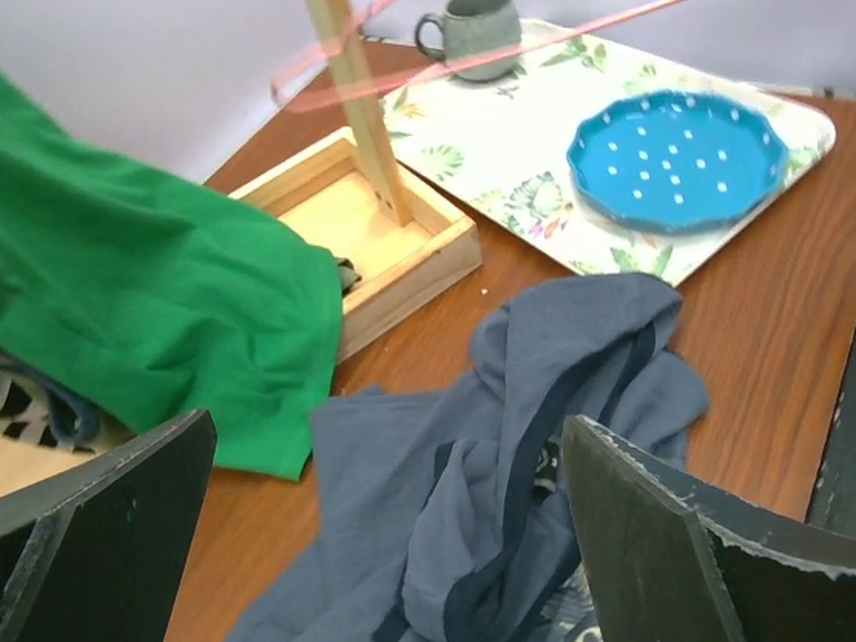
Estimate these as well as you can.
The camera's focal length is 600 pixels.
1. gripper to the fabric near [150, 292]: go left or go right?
The fabric near [150, 292]? left.
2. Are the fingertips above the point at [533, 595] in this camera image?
Yes.
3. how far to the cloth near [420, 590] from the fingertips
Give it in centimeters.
Distance is 21.0 centimeters.
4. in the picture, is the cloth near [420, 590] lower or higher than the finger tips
In the picture, the cloth near [420, 590] appears lower than the finger tips.
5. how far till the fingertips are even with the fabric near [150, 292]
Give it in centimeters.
Roughly 25.5 centimeters.
